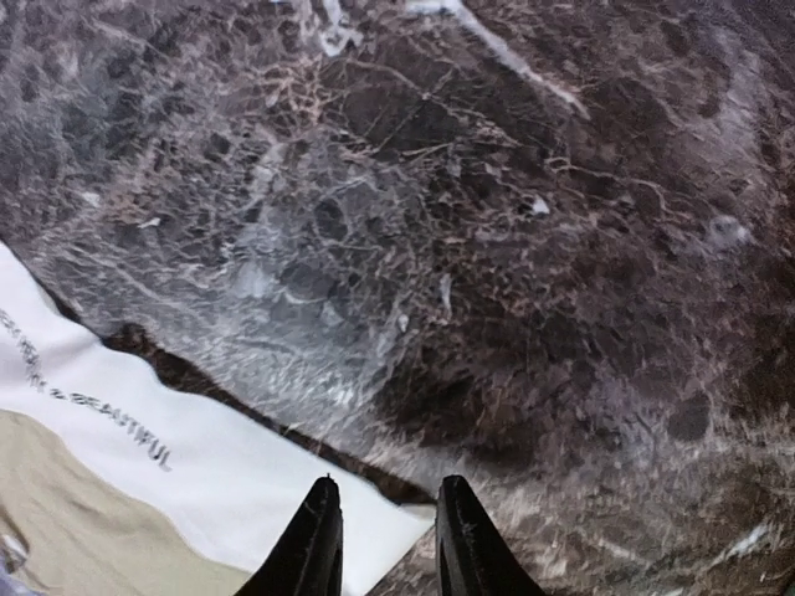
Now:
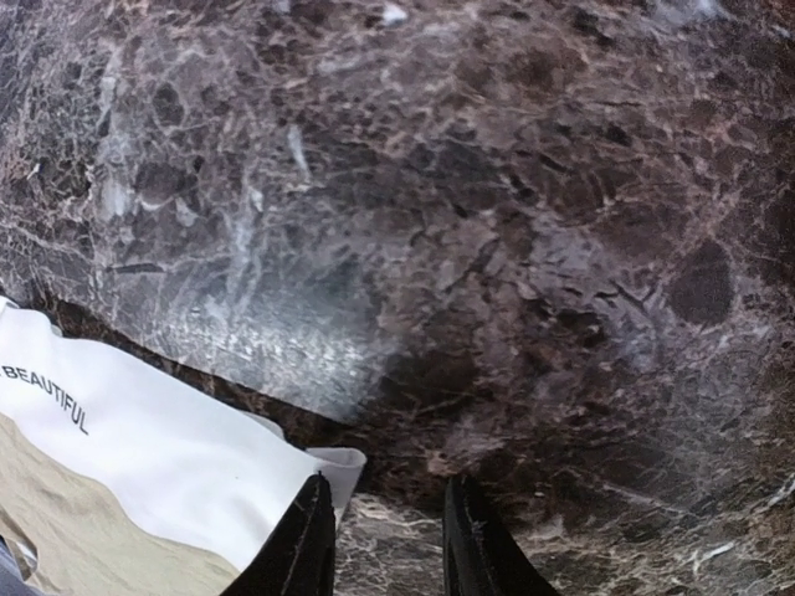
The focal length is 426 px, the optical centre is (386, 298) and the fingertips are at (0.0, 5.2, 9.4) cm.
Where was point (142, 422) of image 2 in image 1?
[235, 469]
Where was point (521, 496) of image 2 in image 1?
[541, 546]
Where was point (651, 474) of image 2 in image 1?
[632, 537]
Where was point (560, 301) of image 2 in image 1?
[600, 423]
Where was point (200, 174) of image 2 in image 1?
[354, 288]
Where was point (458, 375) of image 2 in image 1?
[522, 463]
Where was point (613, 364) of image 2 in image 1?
[623, 464]
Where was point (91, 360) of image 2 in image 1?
[190, 410]
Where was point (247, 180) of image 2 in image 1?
[398, 305]
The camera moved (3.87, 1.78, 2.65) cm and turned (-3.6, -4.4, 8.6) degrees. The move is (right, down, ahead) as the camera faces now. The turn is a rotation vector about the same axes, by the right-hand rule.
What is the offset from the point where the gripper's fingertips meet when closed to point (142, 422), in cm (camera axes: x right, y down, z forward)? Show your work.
In image 1: (235, 469)
Lens distortion: too large to triangulate
Estimated depth ≈ 10.5 cm
Right of the camera ≈ -7.0 cm
Down from the camera ≈ 3.6 cm
From the fingertips = (right, down, depth) − fingertips = (-7.0, 3.6, 10.5) − (0.0, 5.2, 9.4) = (-7.0, -1.6, 1.1) cm
If I closed now, would that point be between the fingertips? no
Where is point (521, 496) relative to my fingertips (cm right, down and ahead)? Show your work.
In image 1: (541, 546)
Lens distortion: too large to triangulate
Estimated depth ≈ 9.1 cm
Right of the camera ≈ 3.2 cm
Down from the camera ≈ 4.7 cm
From the fingertips = (right, down, depth) − fingertips = (3.2, 4.7, 9.1) − (0.0, 5.2, 9.4) = (3.2, -0.5, -0.3) cm
If I closed now, would that point be between the fingertips? maybe
